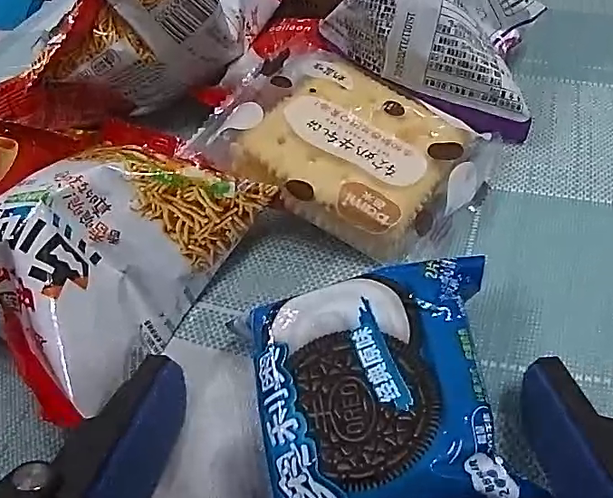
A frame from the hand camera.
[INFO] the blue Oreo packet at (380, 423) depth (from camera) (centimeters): 11.4
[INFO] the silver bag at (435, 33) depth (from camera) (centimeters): 20.4
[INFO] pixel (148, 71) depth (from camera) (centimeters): 23.4
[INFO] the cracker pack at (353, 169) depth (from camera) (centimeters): 19.0
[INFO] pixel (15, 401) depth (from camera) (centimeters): 18.5
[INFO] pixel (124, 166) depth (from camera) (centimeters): 17.3
